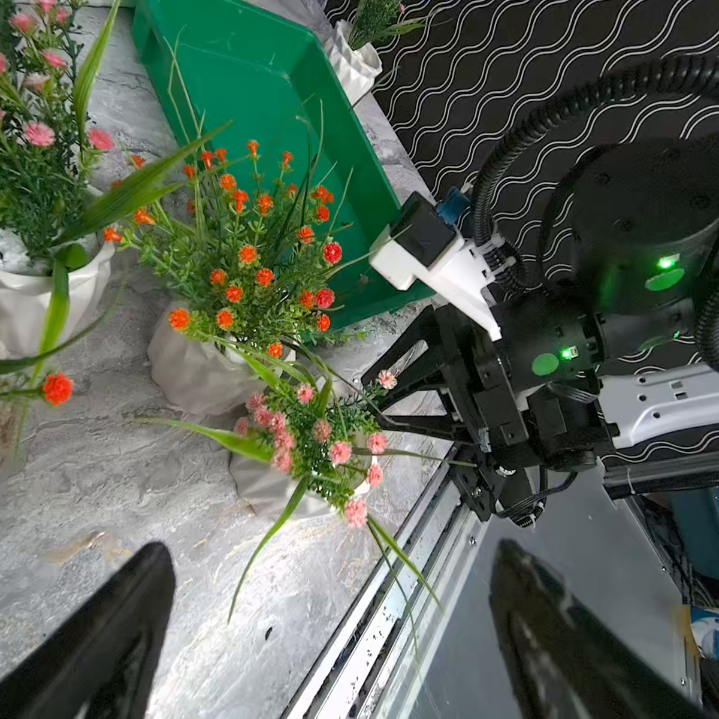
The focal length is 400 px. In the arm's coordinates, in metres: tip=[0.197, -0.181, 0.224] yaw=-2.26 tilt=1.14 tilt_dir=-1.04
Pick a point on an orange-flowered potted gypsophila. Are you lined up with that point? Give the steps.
Orange-flowered potted gypsophila: at (249, 263)
Where the gripper would land if lowered straight down: (117, 592)
Offset right in the picture ≈ -0.007 m, ignoring height (the point only appears right of the landing spot because of the viewpoint)
Offset up in the picture ≈ 0.130 m
Picture right, in the arm's axes = (cos(yaw), sin(yaw)) = (cos(-2.26), sin(-2.26)) = (-0.636, -0.772)
Picture up, in the arm's axes = (-sin(yaw), cos(yaw)) = (0.772, -0.636)
Move = offset right · picture right + offset up · picture up = -0.007 · (-0.636, -0.772) + 0.130 · (0.772, -0.636) = (0.105, -0.077) m
Goal = tip + move = (0.197, -0.181) + (0.105, -0.077) = (0.302, -0.258) m
Length of the move = √(0.105² + (-0.077)²) = 0.130 m
Lined up (within 0.02 m)? 0.130 ≥ 0.02, so no
